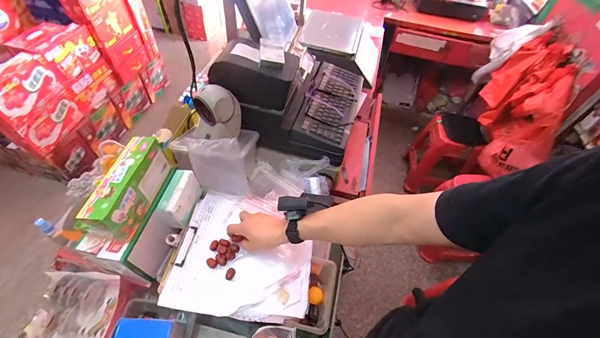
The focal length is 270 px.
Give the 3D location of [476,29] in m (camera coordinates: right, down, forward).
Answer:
(1.155, -0.911, 1.777)

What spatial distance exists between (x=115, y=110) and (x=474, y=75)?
2.491 meters

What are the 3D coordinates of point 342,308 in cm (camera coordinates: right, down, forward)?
(22.0, 71.8, 140.5)

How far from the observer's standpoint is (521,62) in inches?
57.08

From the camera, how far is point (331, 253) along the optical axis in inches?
28.79

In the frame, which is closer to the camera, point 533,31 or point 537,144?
point 537,144

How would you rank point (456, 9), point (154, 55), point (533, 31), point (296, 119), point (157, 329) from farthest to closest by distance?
point (154, 55) → point (456, 9) → point (533, 31) → point (296, 119) → point (157, 329)

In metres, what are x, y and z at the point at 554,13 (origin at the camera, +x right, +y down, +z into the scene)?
(1.402, -0.852, 1.497)

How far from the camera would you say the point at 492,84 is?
153.2 centimetres

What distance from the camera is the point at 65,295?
613mm

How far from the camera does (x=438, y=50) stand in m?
1.809

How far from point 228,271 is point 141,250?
279mm

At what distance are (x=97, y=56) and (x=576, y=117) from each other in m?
2.582

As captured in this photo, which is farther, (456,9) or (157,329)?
(456,9)

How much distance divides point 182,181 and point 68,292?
0.350 meters

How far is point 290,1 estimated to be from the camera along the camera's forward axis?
134.3 centimetres

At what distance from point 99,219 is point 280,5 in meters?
0.753

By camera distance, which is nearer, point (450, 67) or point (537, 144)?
point (537, 144)

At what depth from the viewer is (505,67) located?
1.544 meters

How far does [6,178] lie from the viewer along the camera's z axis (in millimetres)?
1528

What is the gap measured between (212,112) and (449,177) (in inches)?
63.76

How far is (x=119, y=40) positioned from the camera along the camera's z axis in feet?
5.867

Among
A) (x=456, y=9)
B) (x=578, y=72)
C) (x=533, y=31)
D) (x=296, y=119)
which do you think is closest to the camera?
(x=296, y=119)
